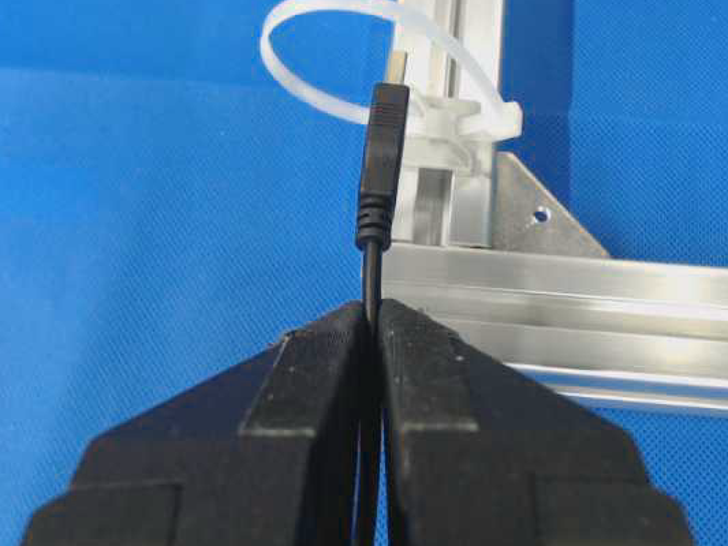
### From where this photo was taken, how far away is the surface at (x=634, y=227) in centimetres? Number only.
24.5

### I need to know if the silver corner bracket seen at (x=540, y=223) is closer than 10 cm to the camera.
No.

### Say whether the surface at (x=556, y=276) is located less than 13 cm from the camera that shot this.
No.

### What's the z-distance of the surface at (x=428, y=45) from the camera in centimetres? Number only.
24.4

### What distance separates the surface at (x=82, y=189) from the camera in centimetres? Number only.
26.0

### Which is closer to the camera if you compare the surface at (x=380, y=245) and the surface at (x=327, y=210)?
surface at (x=380, y=245)

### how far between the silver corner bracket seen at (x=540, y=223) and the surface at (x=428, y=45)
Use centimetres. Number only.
6.1

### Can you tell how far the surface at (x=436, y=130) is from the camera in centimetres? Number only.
22.1

